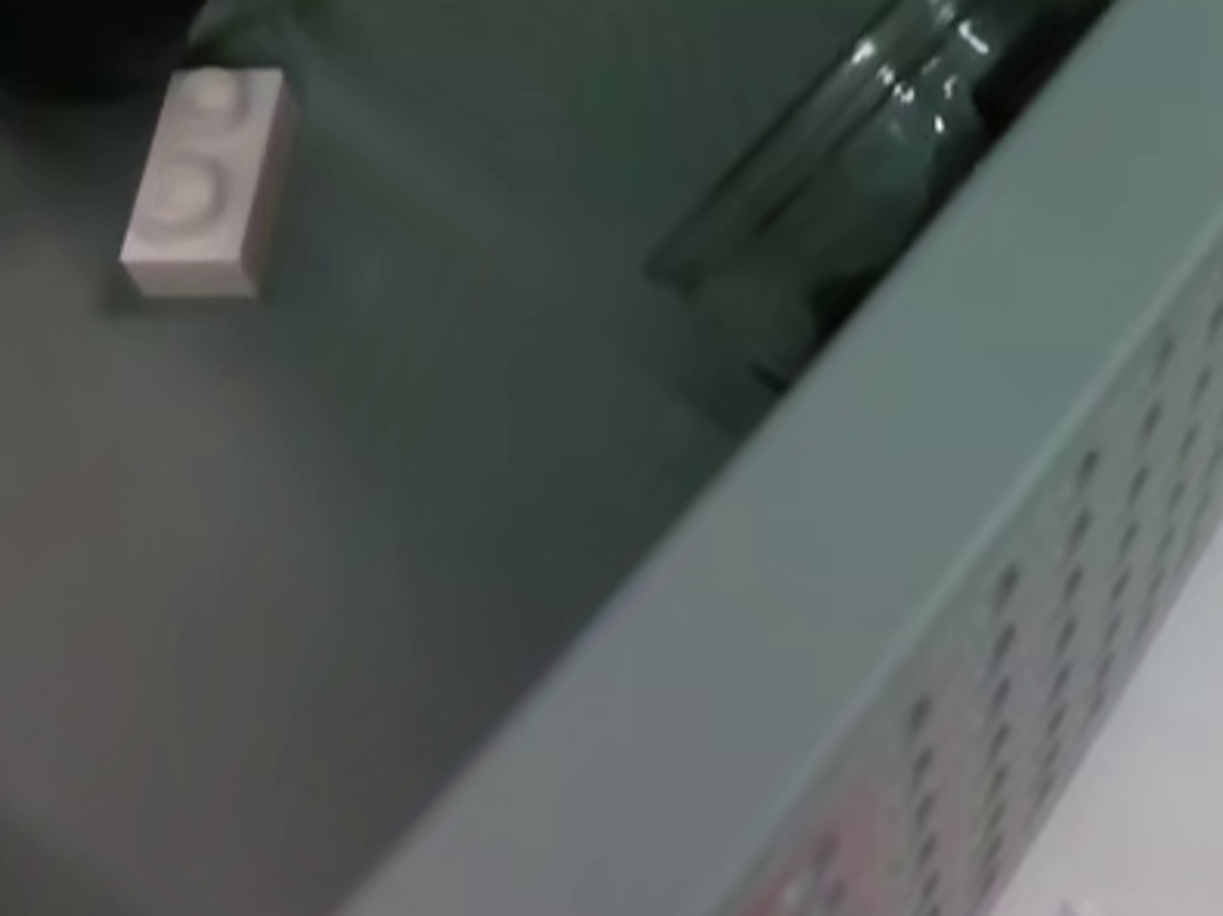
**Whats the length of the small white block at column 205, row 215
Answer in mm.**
Probably 33 millimeters.

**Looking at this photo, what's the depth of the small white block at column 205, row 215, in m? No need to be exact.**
Approximately 0.26 meters.

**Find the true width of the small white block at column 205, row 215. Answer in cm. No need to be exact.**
Somewhere near 2 centimeters.

